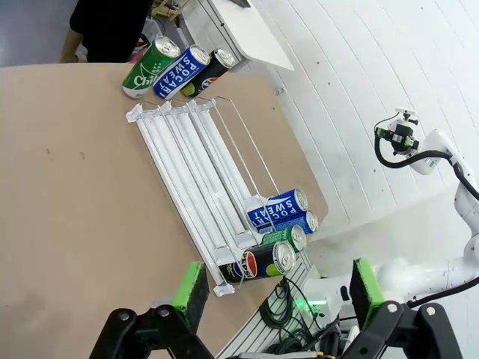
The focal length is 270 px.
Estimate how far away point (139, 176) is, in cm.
44.4
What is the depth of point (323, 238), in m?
2.00
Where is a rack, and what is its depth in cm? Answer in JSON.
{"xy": [213, 200], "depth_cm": 55.0}
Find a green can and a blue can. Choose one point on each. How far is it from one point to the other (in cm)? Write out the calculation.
Green can: pixel (293, 235), depth ≈ 47.6 cm
Blue can: pixel (290, 203), depth ≈ 54.3 cm
Gap in the image plane ≈ 5.2 cm
Depth gap = 54.3 − 47.6 = 6.7 cm
Straight-line distance = √(gap in the image plane² + depth gap²) = √(5.2² + 6.7²) = 8.5 cm
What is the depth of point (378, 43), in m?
1.50
